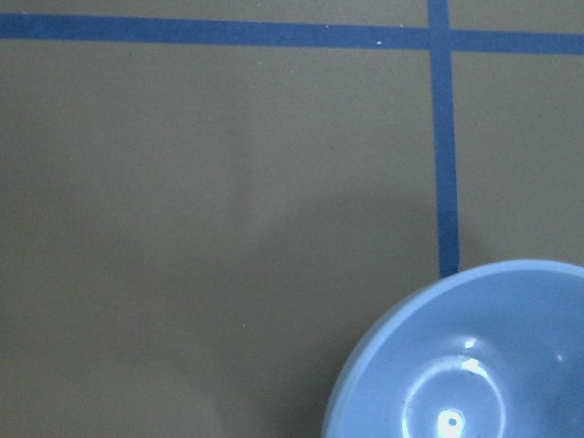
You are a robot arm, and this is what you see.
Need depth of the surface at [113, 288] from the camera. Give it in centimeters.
19.0 centimeters
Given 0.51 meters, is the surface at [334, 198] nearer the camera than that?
yes
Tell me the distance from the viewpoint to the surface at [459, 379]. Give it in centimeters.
19.7 centimeters
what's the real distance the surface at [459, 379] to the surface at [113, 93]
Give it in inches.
7.0 inches
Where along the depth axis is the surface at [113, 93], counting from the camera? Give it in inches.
7.5 inches
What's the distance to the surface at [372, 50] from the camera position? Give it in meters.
0.211 meters
